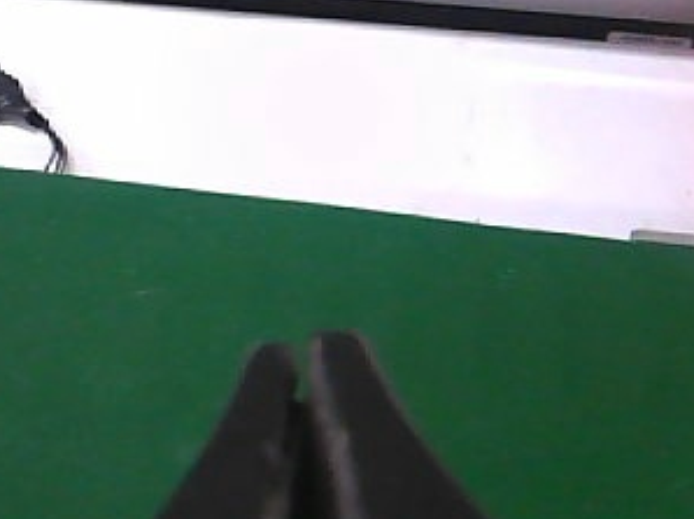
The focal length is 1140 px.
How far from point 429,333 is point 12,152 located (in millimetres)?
229

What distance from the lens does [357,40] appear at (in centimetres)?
54.0

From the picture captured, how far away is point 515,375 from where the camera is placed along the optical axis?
0.352m

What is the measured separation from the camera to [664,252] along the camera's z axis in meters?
0.379

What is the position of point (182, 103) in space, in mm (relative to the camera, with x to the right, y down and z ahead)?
(-74, -70, 513)

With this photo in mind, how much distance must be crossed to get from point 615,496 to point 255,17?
307mm

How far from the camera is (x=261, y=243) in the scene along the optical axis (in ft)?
1.239

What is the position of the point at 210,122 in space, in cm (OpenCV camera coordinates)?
(-6.1, -6.1, 50.6)

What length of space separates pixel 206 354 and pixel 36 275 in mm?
64

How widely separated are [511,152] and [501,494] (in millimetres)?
203

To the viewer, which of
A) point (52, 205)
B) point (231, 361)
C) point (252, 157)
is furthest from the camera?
point (252, 157)

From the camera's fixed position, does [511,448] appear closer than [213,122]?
Yes

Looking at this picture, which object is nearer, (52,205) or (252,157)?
(52,205)

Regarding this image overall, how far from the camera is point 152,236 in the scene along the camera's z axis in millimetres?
379

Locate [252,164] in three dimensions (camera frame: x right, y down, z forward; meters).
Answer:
(-0.041, -0.041, 0.492)

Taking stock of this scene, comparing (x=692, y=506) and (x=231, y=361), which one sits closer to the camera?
(x=692, y=506)

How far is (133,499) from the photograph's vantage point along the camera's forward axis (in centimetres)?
32.6

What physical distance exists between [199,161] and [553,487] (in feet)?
0.743

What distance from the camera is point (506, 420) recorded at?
34.3 cm

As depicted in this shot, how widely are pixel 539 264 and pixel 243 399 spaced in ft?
0.934

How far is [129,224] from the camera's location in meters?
0.381

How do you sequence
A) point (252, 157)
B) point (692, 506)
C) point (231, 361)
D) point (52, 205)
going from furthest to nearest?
point (252, 157), point (52, 205), point (231, 361), point (692, 506)

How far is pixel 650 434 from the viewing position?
34.2 centimetres
